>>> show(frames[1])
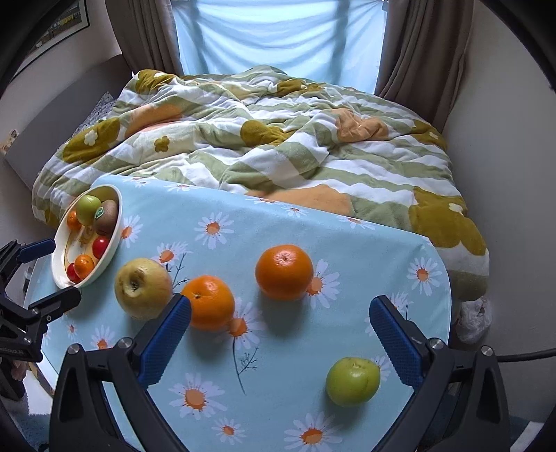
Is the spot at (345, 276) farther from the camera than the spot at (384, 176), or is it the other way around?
the spot at (384, 176)
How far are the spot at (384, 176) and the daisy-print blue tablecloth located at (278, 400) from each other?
61.3 cm
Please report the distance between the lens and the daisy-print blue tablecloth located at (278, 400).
17.7 cm
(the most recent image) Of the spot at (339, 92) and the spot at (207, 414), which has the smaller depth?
the spot at (207, 414)
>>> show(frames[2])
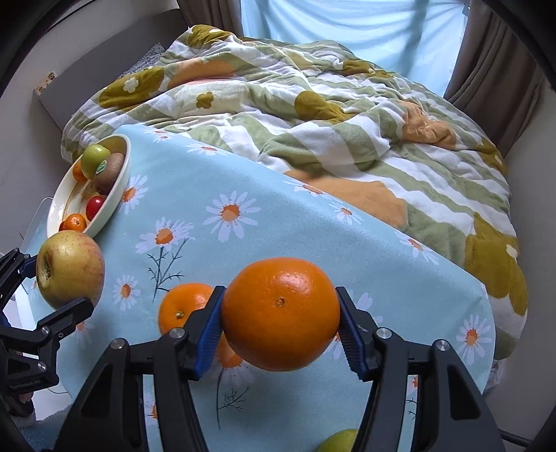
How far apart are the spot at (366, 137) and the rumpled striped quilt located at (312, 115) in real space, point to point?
16.7 cm
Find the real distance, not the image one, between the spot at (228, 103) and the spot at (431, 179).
61.4 cm
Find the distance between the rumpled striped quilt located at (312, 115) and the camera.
49.3 cm
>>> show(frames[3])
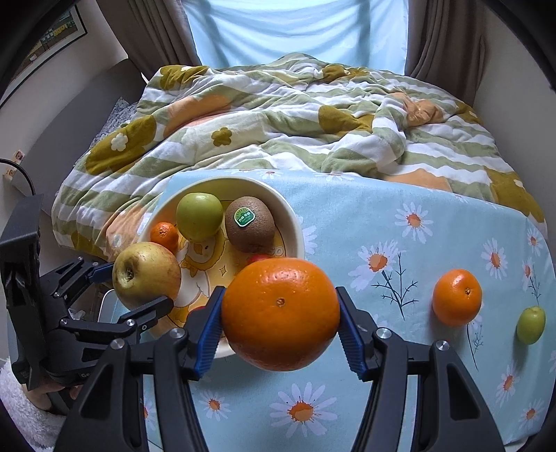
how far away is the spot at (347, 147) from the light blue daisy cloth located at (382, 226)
29.2 cm
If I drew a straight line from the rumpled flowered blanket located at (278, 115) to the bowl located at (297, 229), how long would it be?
53.0 cm
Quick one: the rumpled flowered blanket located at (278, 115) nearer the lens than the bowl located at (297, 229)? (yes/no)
no
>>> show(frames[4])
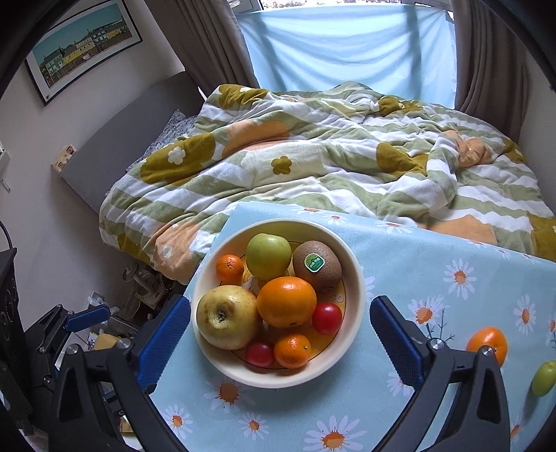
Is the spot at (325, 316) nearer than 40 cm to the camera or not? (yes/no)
yes
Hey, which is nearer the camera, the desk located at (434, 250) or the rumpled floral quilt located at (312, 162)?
the desk
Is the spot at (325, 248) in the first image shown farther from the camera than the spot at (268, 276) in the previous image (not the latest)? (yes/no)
yes
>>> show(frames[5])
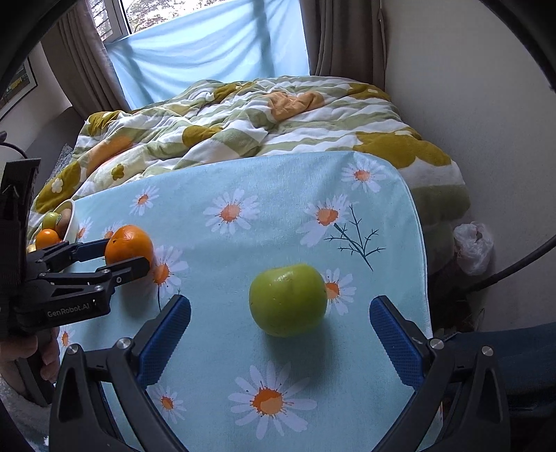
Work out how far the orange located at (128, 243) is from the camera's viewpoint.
16.4 cm
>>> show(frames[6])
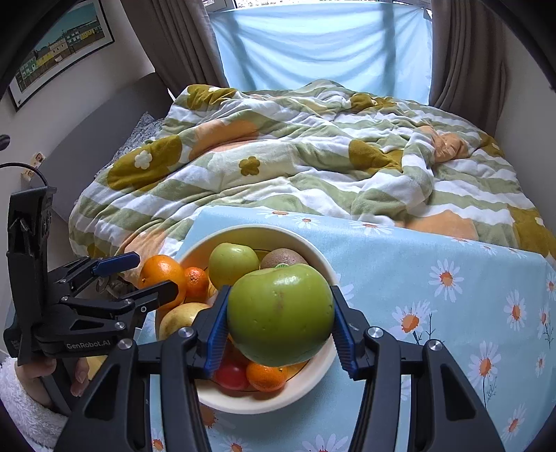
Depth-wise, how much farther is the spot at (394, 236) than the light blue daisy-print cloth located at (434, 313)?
6.3 cm
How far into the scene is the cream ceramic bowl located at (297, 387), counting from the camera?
14.9 cm
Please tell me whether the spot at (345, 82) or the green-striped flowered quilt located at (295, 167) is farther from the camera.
the spot at (345, 82)
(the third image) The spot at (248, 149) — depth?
57.5 cm
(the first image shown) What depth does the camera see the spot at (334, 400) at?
15.2 cm
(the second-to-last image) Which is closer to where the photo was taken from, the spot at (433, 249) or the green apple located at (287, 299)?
the green apple located at (287, 299)
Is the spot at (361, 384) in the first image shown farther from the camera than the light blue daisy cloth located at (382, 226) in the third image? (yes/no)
no
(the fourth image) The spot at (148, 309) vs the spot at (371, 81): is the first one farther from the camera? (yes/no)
yes
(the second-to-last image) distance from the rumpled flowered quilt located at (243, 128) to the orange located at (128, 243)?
50.1 cm
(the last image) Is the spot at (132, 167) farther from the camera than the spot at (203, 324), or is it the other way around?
the spot at (132, 167)
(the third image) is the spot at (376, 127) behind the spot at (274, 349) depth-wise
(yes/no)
yes
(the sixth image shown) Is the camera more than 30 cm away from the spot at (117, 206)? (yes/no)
yes
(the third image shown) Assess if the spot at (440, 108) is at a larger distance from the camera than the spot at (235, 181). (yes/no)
yes
